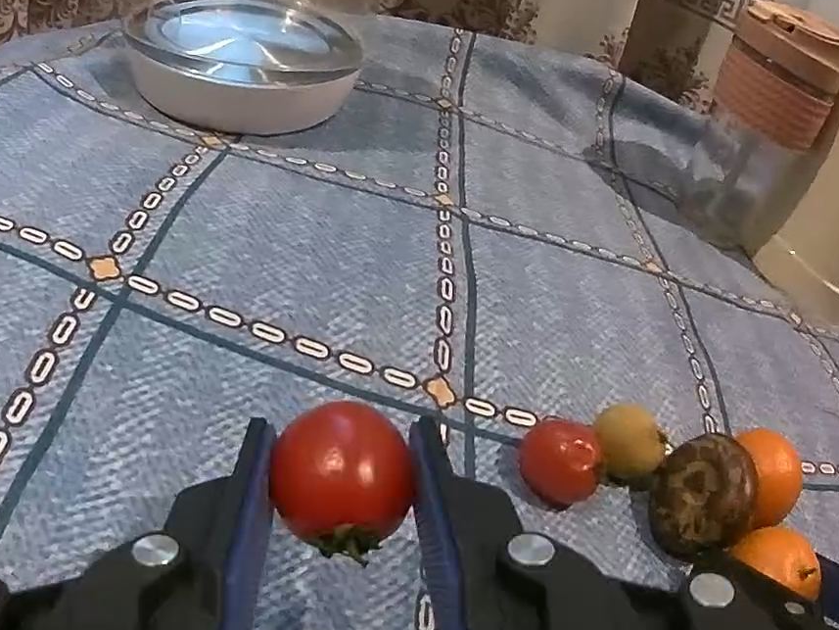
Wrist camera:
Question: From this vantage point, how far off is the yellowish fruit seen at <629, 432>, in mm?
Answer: It's roughly 187 mm from the lens.

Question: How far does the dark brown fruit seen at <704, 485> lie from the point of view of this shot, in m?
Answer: I'd say 0.166 m.

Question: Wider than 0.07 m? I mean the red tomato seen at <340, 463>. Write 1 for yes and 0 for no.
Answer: 0

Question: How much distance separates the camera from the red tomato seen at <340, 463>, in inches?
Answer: Around 4.2 in.

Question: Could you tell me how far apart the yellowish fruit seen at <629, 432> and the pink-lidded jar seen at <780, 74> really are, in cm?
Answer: Around 26.9 cm, point to point.

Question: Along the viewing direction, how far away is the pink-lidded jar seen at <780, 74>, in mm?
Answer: Depth: 285 mm.

